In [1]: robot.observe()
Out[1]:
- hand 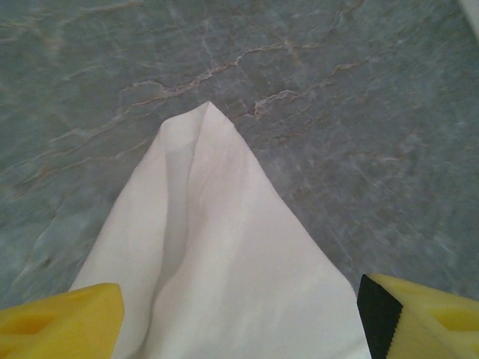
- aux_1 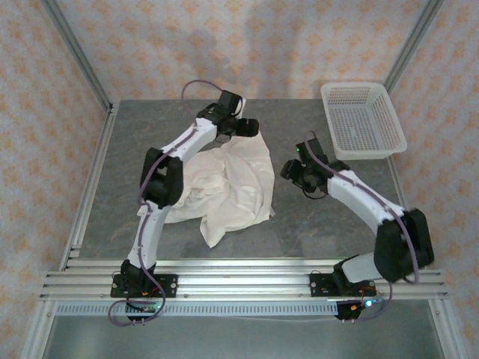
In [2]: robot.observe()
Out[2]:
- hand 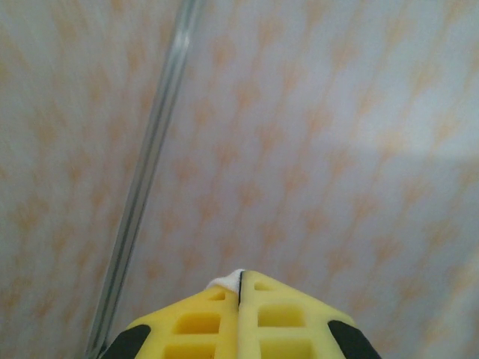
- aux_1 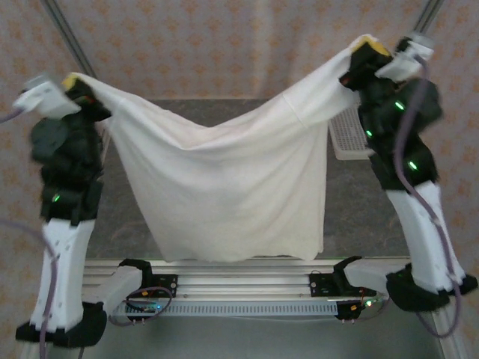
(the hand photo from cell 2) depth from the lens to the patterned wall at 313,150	560 mm
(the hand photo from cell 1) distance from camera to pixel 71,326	69 mm
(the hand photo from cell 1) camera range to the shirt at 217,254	170 mm
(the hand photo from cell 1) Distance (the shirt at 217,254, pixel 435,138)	227 mm
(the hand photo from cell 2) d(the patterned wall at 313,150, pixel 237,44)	248 mm
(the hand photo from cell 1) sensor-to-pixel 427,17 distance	293 mm
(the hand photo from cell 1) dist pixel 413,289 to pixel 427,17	323 mm
